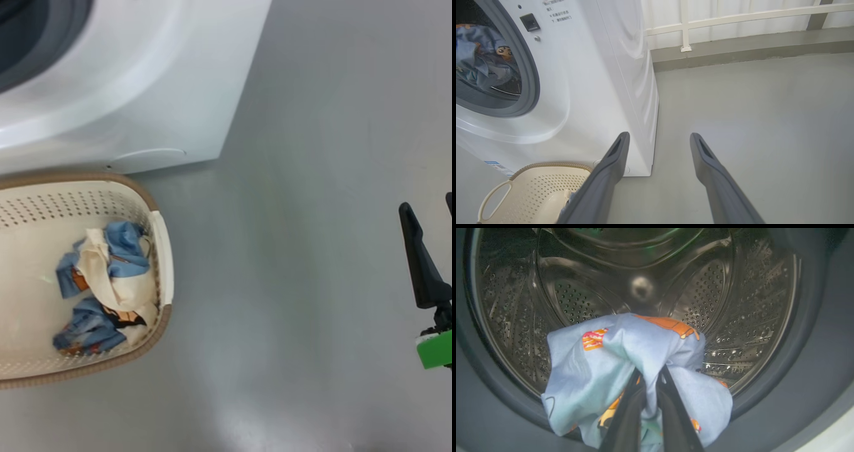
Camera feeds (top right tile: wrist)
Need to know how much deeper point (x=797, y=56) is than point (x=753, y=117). About 27.7 cm.
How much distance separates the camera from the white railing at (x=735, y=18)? About 88.9 cm.
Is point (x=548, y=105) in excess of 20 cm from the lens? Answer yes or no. Yes.
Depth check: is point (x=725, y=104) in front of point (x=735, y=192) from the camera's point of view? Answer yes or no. No.
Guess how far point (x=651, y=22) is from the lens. About 99.6 cm.
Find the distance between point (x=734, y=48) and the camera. About 94.4 cm.
